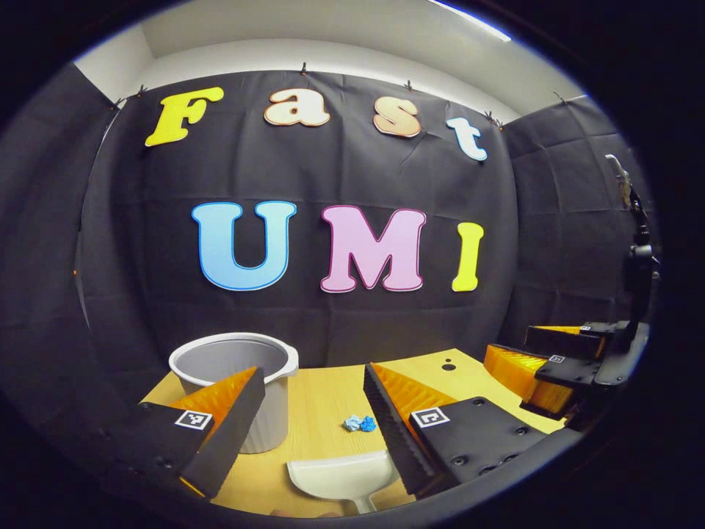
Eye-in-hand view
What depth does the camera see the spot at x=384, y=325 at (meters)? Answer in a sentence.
From the lens, the spot at x=384, y=325 is about 0.675 meters away.
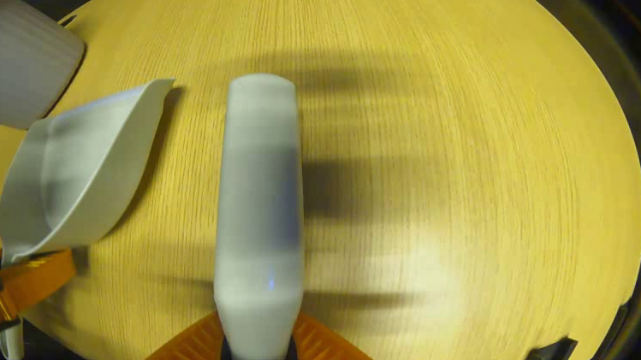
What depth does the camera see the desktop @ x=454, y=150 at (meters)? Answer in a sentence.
From the lens, the desktop @ x=454, y=150 is about 0.156 meters away.
